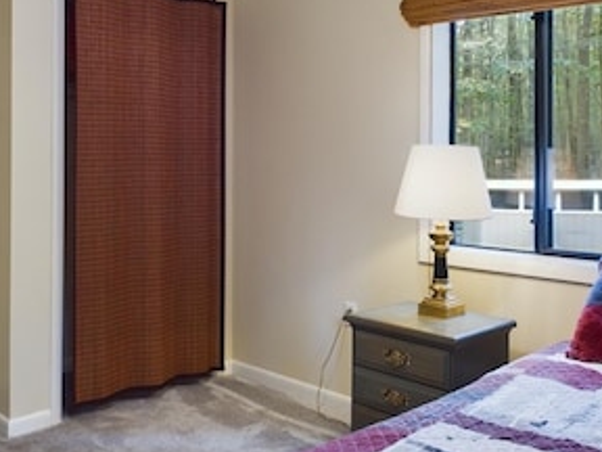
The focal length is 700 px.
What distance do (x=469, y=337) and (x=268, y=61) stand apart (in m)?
1.95

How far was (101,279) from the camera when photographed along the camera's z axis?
11.5ft

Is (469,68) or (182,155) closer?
(469,68)

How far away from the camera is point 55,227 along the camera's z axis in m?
3.36

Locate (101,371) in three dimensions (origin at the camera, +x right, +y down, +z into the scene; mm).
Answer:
(-991, 706, 3550)

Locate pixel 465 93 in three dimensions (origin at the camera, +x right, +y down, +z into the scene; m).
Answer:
(0.73, -0.60, 3.14)

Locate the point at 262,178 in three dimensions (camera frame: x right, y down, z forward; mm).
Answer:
(-219, -271, 3912)

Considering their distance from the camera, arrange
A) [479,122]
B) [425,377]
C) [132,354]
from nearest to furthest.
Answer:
[425,377] → [479,122] → [132,354]

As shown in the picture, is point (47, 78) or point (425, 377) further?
point (47, 78)

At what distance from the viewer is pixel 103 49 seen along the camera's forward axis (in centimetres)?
336

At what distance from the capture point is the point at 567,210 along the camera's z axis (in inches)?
113

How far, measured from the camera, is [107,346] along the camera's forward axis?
3.56 meters

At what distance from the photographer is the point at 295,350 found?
3.79 meters

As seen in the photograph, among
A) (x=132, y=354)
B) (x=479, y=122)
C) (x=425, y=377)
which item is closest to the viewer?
(x=425, y=377)

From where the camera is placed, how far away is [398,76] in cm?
319

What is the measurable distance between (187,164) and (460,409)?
2.37 metres

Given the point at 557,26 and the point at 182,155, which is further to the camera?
the point at 182,155

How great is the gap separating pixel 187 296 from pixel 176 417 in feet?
2.21

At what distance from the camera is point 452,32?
3.13 m

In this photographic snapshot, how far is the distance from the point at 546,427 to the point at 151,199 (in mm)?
2451

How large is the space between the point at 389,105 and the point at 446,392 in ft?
4.36

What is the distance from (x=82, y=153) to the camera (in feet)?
11.0

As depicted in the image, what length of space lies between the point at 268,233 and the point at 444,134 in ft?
3.90
